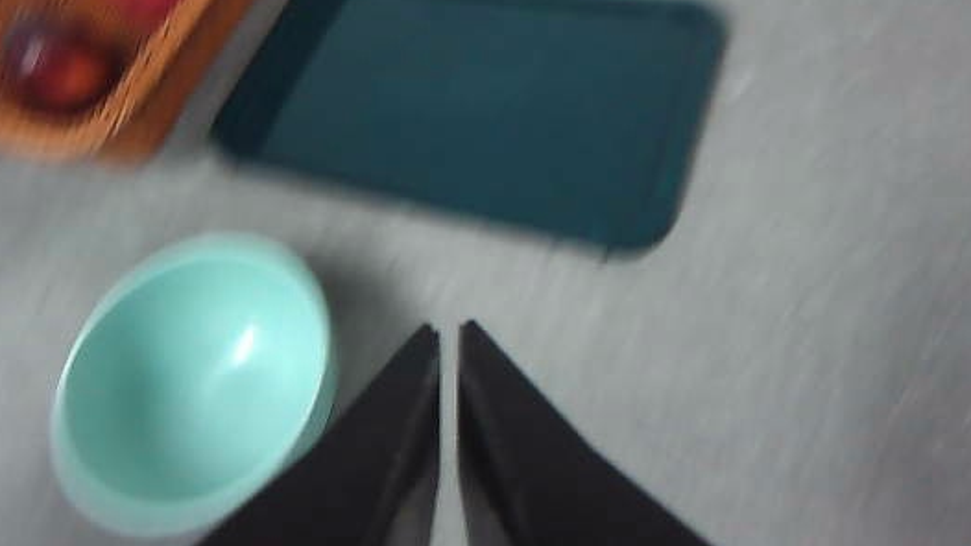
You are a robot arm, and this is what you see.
How far sideways must you move the gripper to be aligned with the dark tray at (479, 100)?
=> 1.8 cm to the right
if the hand moves 14 cm straight ahead, does it still fall short of the dark tray at (479, 100)
(Y/N)
=> Y
